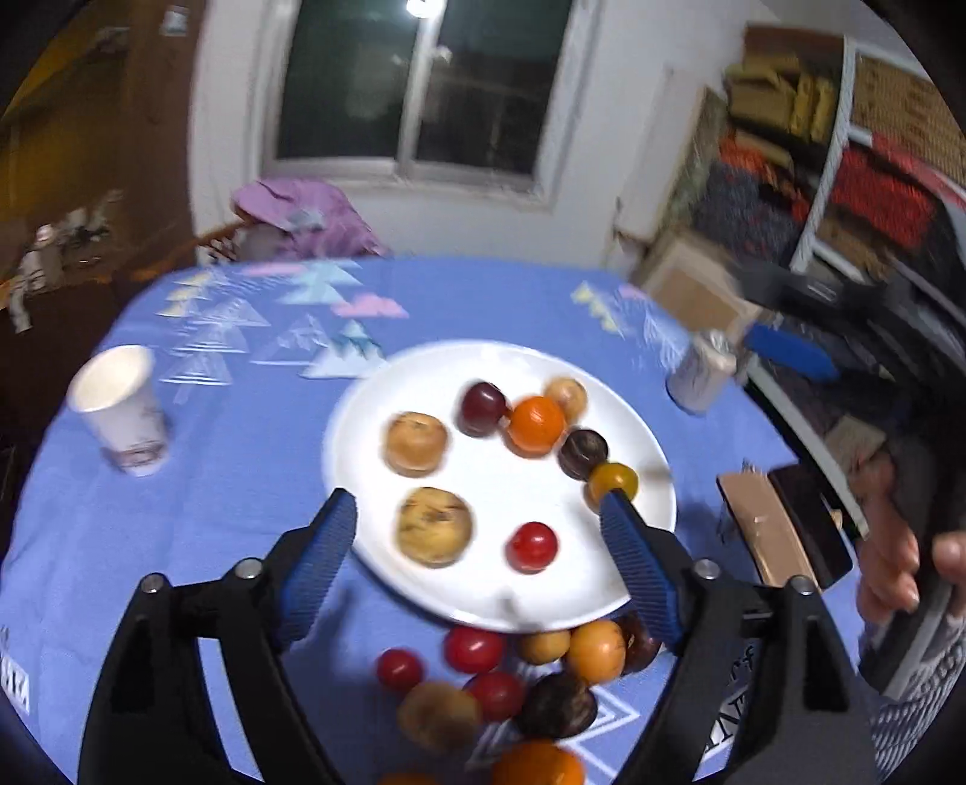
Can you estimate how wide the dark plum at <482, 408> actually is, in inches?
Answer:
1.4 in
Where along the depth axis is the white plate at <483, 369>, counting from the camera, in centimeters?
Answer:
34.6 cm
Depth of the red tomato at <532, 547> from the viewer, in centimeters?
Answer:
20.7 cm
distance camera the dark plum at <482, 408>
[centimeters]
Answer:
28.2 cm
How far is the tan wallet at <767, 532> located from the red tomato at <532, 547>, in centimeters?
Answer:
26.5 cm
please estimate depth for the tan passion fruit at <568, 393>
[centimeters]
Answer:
30.8 cm
